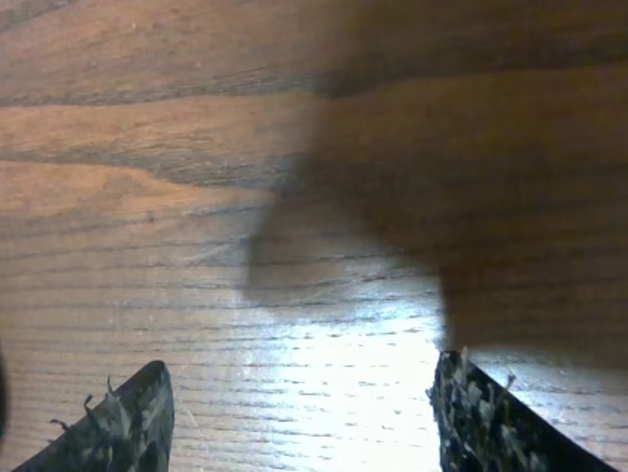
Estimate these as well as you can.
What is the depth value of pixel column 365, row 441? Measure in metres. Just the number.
0.118
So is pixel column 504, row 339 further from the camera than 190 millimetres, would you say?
no
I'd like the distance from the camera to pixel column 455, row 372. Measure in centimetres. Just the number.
8.6
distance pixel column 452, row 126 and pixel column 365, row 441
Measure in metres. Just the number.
0.077
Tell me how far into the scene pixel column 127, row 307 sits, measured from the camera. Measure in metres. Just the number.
0.129
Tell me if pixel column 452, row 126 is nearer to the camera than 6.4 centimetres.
no
